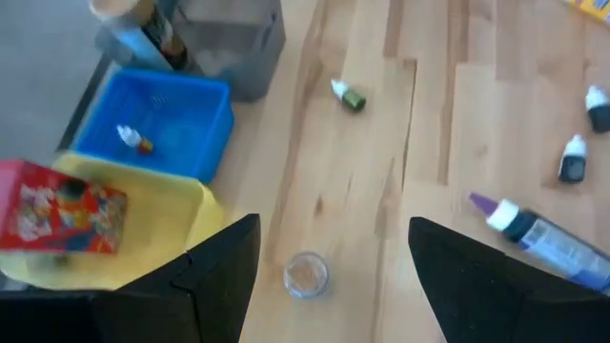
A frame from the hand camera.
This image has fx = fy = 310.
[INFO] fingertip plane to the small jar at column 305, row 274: 11.6 cm
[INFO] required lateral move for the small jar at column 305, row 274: left
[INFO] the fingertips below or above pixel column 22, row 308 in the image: above
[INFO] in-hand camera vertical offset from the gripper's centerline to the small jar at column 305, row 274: 11.1 cm down
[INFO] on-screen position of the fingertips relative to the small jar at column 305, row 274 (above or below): above
